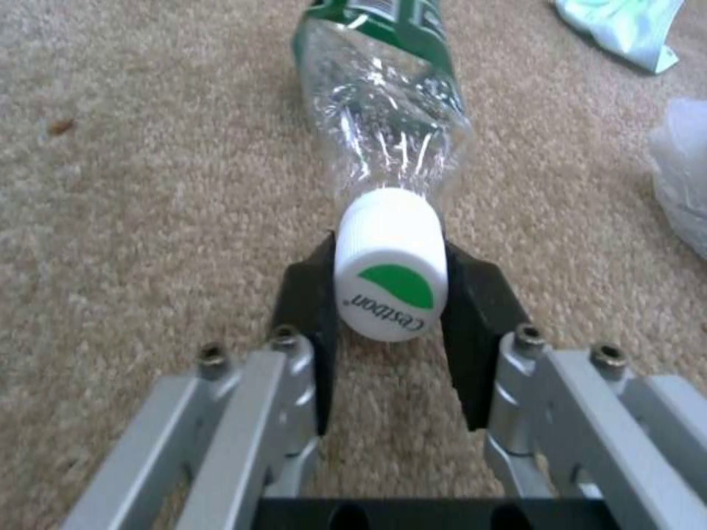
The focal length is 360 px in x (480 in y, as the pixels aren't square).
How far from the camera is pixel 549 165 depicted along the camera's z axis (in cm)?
20.2

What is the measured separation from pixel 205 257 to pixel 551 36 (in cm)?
34.7

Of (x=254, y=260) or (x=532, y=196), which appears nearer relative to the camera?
(x=254, y=260)

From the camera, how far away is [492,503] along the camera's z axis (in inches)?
1.98

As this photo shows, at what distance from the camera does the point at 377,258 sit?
99 millimetres

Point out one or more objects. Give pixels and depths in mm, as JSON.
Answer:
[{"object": "white cap", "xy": [389, 263], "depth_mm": 99}]

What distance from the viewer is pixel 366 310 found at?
108mm

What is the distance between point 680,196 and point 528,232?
0.080 m

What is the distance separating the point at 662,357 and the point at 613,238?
5.4cm

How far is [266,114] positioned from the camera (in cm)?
17.9

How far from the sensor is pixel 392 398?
0.111 metres

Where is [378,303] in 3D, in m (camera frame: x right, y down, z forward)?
(0.007, 0.008, 0.106)

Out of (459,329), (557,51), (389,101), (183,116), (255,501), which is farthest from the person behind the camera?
(557,51)

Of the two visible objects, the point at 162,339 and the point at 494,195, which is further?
the point at 494,195

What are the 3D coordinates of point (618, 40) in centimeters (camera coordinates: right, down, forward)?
(23.5, -15.1, 31.3)

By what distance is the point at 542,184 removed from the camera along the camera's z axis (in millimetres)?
191

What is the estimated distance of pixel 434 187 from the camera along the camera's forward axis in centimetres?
12.1

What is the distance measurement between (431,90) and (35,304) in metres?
0.141
